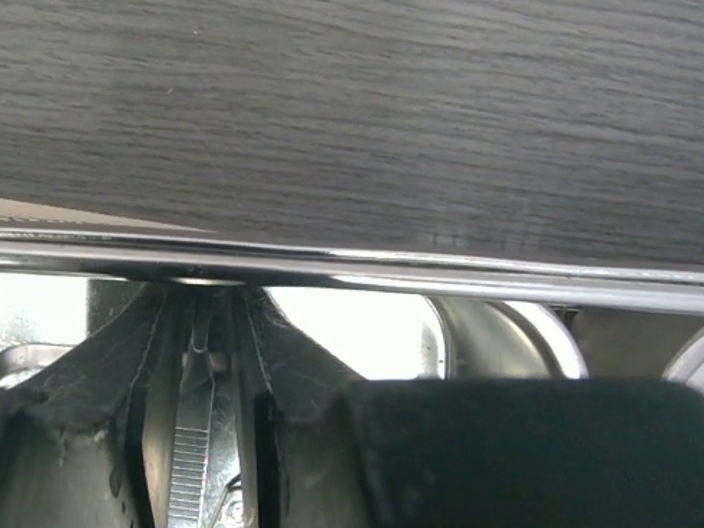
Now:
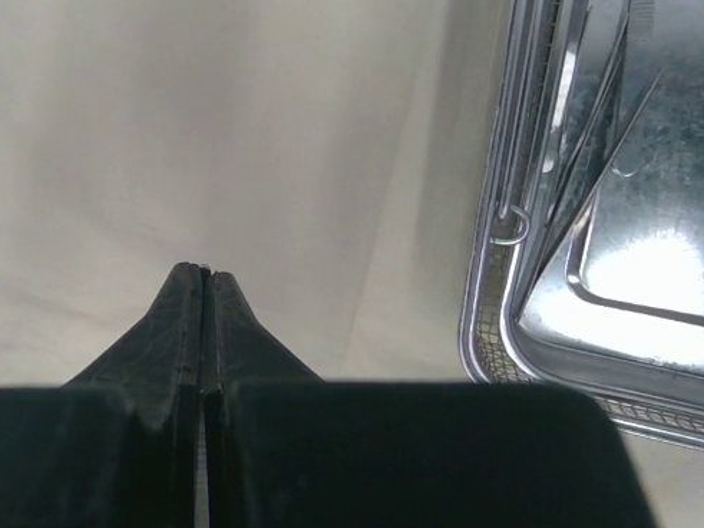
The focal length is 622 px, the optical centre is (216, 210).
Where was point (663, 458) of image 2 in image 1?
out of view
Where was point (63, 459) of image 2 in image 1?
on the gripper
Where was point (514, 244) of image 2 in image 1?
out of view
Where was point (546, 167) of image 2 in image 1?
out of view
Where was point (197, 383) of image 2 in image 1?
on the gripper
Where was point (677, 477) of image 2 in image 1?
out of view
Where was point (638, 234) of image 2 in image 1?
out of view
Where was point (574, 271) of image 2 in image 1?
out of view
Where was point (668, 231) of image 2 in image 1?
out of view
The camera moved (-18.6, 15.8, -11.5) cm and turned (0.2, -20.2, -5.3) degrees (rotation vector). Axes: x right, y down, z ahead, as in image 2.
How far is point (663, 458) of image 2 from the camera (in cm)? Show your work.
Same point in image 1: out of view, so can't triangulate
Depth ≈ 29.3 cm
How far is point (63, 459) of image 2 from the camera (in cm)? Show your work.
Same point in image 1: it moves with the camera, so can't triangulate
Depth ≈ 3.2 cm
